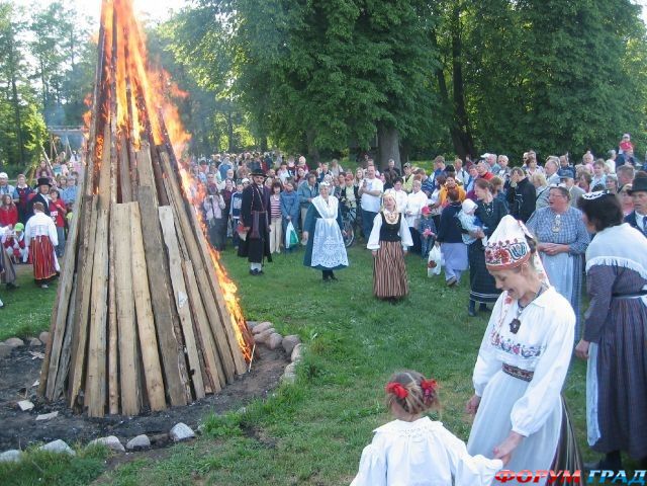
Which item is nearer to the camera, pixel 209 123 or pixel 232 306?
pixel 232 306

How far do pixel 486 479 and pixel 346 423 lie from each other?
2926mm

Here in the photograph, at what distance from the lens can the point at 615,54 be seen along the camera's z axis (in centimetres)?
2644

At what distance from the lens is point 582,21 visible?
25812mm

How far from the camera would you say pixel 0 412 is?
703 cm

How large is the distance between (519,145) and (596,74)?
4.06m

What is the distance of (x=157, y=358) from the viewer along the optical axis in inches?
266

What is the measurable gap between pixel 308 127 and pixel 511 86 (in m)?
9.98

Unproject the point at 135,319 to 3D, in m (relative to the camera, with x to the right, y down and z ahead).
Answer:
(-1.98, 0.80, 6.75)

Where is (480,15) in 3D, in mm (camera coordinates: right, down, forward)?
(6661, -9617, 27156)

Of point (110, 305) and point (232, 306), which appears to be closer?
point (110, 305)

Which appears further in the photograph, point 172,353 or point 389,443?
point 172,353

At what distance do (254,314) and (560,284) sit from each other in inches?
185

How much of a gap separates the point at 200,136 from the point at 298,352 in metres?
40.5

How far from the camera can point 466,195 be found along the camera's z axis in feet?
39.1

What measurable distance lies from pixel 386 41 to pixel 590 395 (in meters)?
20.6

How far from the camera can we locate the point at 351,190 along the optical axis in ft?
57.4

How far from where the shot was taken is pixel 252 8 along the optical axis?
70.9 ft

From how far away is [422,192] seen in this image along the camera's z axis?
14.9 meters

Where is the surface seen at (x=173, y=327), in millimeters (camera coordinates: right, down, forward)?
(-1603, 901, 6844)

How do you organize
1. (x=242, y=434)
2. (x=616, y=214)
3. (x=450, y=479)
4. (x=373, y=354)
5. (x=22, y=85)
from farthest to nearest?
(x=22, y=85)
(x=373, y=354)
(x=242, y=434)
(x=616, y=214)
(x=450, y=479)

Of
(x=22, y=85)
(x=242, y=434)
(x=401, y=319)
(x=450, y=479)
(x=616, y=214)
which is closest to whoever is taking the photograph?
(x=450, y=479)

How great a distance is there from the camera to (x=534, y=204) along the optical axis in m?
11.8
